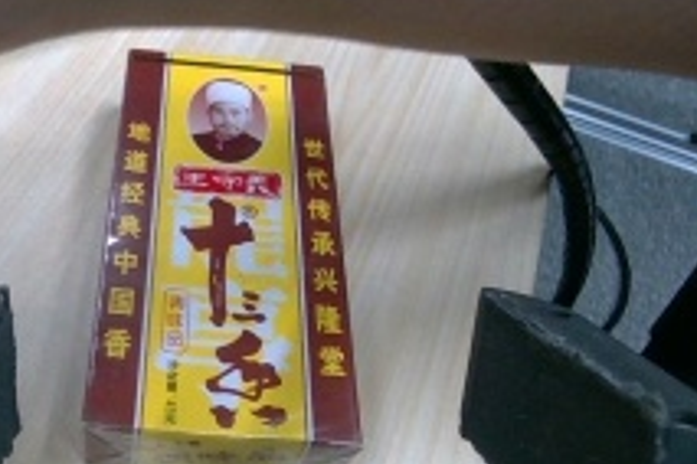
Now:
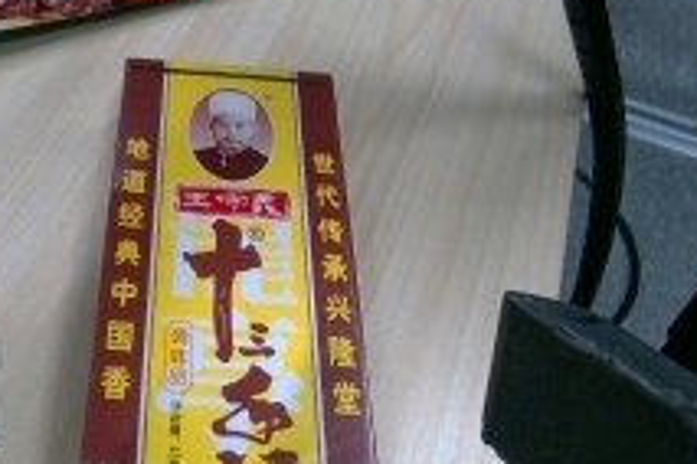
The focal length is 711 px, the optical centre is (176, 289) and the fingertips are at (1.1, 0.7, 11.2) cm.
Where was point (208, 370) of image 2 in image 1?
[204, 333]
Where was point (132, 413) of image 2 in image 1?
[132, 371]
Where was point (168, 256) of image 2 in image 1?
[167, 230]
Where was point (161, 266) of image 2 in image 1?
[161, 239]
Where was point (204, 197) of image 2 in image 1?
[201, 177]
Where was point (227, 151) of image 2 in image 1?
[223, 136]
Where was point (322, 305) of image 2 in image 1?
[310, 277]
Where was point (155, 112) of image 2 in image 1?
[156, 99]
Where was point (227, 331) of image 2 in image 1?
[221, 299]
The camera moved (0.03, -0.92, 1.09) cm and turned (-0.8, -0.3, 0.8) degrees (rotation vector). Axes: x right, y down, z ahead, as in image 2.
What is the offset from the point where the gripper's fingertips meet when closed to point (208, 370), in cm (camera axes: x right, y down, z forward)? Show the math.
Match in image 1: (204, 333)
Lens distortion: small
With the camera's turn undone = (204, 333) rotated by (0.8, 0.3, -0.8) degrees = (208, 323)
Parallax in y = 323 - 370 = -47 px
Pixels from centre = 323 - 289 = 34 px
Depth = (focal length * move down - pixels from centre * move ahead) / parallax = (711 * (-0.92) - 34 * 1.09) / (-47) = (-654.12 - 37.06) / (-47) = -691.18 / (-47) = 14.7 cm
Right of the camera = (x - centre x) * depth / focal length = (208 - 176) * 14.7 / 711 = 0.7 cm
Down from the camera = (y - centre y) * depth / focal length = (370 - 289) * 14.7 / 711 = 1.7 cm
From the fingertips = (right, down, depth) - fingertips = (0.7, 1.7, 14.7) - (1.1, 0.7, 11.2) = (-0.4, 1.0, 3.5) cm
Between the fingers? no
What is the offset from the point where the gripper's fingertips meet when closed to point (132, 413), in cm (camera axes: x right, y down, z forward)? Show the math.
Match in image 1: (132, 371)
Lens distortion: small
With the camera's turn undone = (132, 371) rotated by (0.8, 0.3, -0.8) degrees = (137, 362)
Parallax in y = 362 - 413 = -51 px
Pixels from centre = 362 - 289 = 73 px
Depth = (focal length * move down - pixels from centre * move ahead) / parallax = (711 * (-0.92) - 73 * 1.09) / (-51) = (-654.12 - 79.57) / (-51) = -733.69 / (-51) = 14.4 cm
Right of the camera = (x - centre x) * depth / focal length = (132 - 176) * 14.4 / 711 = -0.9 cm
Down from the camera = (y - centre y) * depth / focal length = (413 - 289) * 14.4 / 711 = 2.5 cm
From the fingertips = (right, down, depth) - fingertips = (-0.9, 2.5, 14.4) - (1.1, 0.7, 11.2) = (-2.0, 1.8, 3.2) cm
Between the fingers? no
